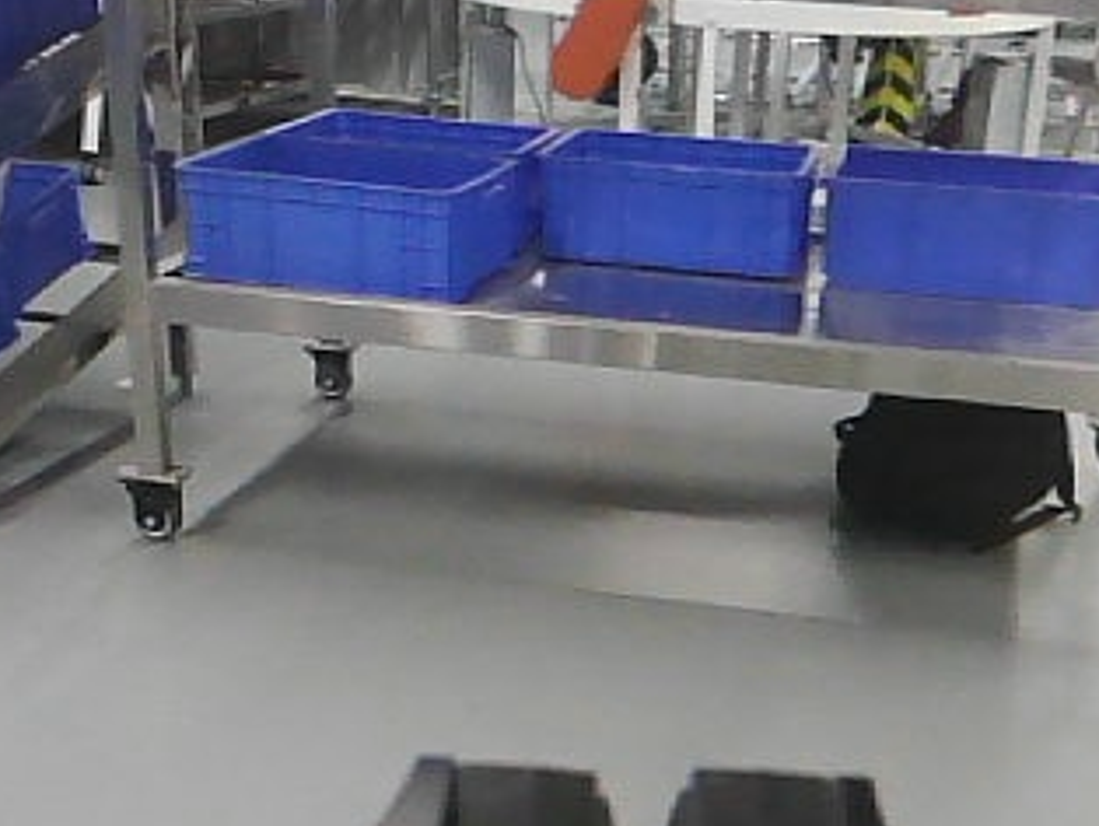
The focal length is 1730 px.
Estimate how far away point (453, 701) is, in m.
2.07
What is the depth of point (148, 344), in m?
2.39
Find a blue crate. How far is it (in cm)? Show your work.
Pixel: (649, 201)
Endpoints: (544, 193), (806, 213)
Span in the image = sqrt((806 - 544)**2 + (213 - 193)**2) = 263 px
Real span ~ 39.3 cm
Distance = focal length * real span / span in the image = 1730 * 39.3 / 263 = 258.5 cm
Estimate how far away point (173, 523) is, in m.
2.48
